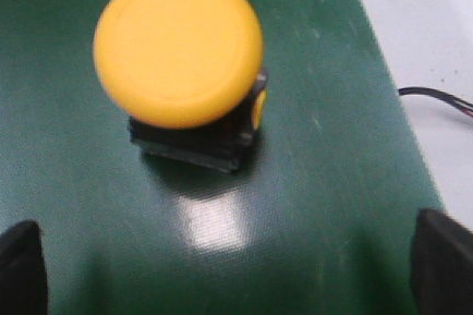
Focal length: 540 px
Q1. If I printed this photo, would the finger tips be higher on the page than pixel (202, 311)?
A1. yes

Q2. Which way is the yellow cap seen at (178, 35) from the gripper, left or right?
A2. left

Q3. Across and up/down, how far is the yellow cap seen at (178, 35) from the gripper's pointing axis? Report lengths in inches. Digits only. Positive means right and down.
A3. [-0.5, -1.8]

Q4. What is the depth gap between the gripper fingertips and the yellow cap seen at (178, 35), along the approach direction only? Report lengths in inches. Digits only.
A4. 0.8

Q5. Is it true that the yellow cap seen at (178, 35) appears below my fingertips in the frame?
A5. no

